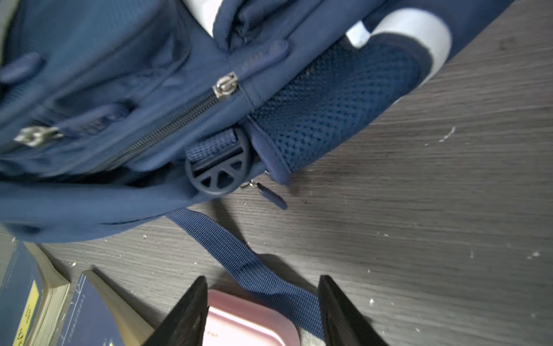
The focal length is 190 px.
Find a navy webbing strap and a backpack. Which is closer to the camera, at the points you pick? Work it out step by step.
Navy webbing strap: at (287, 298), depth ≈ 14.3 cm
Backpack: at (148, 113), depth ≈ 9.2 cm
Compare the depths: 9.2 < 14.3
Closer: backpack
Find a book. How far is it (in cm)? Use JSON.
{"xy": [102, 322], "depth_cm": 18.7}
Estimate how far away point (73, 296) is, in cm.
21.7
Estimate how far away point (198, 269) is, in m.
0.175
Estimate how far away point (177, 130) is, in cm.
9.9
